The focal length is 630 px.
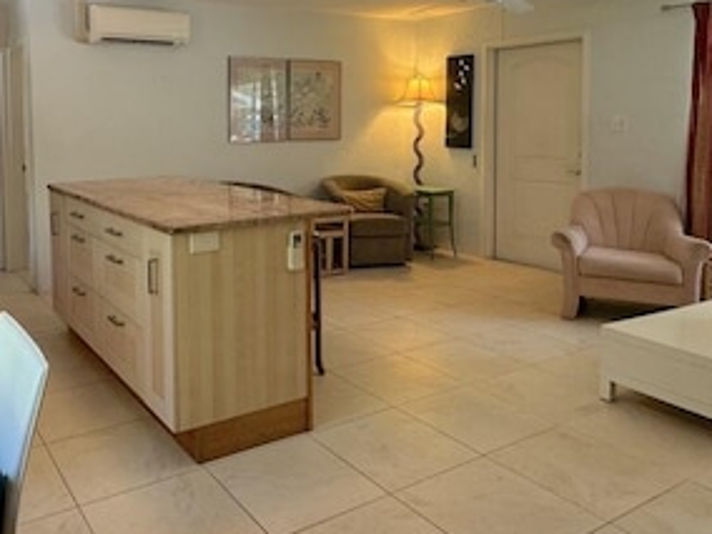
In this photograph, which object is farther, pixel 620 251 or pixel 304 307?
pixel 620 251

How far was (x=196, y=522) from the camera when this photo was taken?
2.19 meters

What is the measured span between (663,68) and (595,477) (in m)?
3.32

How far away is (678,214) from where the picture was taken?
15.7ft

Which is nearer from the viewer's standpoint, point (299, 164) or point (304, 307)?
point (304, 307)

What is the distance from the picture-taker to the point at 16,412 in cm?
119

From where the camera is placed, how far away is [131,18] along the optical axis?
4.35 meters

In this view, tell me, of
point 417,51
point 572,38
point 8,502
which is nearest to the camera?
point 8,502

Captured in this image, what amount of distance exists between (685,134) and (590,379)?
7.22 feet

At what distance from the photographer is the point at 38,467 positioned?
239 cm

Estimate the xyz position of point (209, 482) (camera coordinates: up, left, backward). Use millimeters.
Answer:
(-767, 567, -2413)

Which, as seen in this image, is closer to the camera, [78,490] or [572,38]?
[78,490]

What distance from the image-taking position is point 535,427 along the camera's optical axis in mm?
3016

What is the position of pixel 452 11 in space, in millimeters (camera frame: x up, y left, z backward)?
(2472, -878, -5963)

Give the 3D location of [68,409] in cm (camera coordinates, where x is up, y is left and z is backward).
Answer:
(-65, 134, -285)

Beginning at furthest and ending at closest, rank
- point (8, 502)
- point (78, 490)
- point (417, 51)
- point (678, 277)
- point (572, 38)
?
point (417, 51) > point (572, 38) > point (678, 277) > point (78, 490) > point (8, 502)

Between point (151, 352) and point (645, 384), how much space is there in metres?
2.15

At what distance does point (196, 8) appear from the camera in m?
4.94

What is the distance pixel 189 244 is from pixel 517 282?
370 centimetres

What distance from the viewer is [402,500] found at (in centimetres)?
242

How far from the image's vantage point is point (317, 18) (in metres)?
5.71

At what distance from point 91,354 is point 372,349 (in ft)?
5.25

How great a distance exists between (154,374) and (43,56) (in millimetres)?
3082
